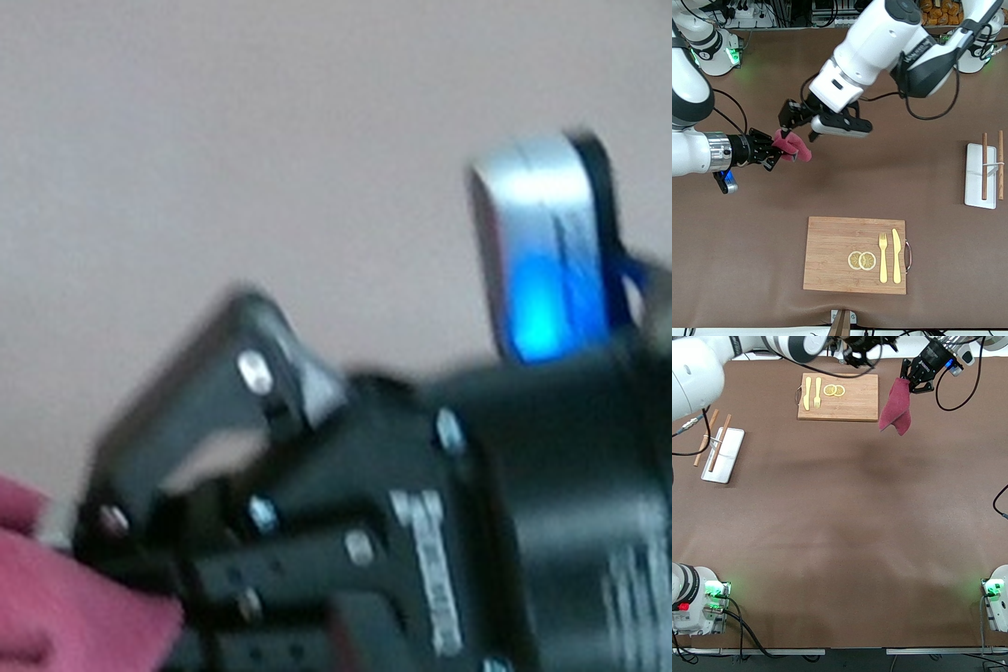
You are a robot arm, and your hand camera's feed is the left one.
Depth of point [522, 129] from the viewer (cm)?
The depth is 91.8 centimeters.
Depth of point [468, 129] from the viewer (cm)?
The depth is 87.3 centimeters.
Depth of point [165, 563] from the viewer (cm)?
The depth is 23.0 centimeters.
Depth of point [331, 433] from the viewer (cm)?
The depth is 22.8 centimeters.
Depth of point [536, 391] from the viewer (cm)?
The depth is 23.7 centimeters.
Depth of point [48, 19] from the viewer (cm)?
The depth is 60.5 centimeters.
